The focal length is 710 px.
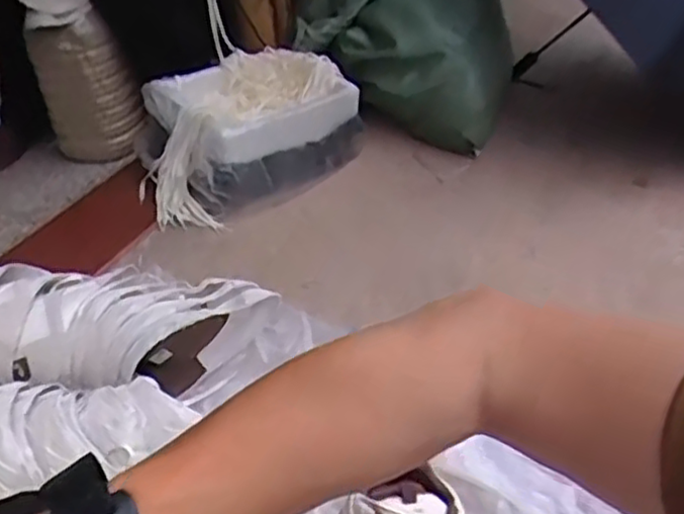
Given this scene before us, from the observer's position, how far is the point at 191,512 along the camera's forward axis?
271 mm

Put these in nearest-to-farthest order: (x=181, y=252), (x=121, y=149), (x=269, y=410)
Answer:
1. (x=269, y=410)
2. (x=181, y=252)
3. (x=121, y=149)

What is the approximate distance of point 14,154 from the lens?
4.899 feet

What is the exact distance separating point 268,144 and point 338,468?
1033 mm

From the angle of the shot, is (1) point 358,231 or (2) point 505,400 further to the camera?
(1) point 358,231

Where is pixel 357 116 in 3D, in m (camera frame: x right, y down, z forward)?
(0.029, -0.272, 1.387)

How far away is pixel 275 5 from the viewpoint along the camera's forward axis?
5.260ft

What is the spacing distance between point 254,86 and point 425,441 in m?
1.168

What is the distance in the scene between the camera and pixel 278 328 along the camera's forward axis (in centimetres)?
104.7

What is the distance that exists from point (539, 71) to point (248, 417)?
1.600 metres

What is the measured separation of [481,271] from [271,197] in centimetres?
41.2

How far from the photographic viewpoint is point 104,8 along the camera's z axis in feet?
4.677

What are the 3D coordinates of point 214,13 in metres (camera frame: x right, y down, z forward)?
(-0.255, -0.486, 1.429)

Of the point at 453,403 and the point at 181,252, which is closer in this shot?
the point at 453,403

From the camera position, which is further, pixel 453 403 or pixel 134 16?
pixel 134 16

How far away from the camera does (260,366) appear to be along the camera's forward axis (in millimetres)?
1016

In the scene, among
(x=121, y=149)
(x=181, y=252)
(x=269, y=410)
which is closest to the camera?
(x=269, y=410)

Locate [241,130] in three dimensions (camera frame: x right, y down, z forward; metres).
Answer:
(-0.175, -0.222, 1.253)

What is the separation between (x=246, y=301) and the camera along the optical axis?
92.4 centimetres

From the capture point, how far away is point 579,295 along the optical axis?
4.831 feet

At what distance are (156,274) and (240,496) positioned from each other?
2.839 feet

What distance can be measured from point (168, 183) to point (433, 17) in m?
0.572

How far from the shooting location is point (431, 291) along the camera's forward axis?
133.9cm
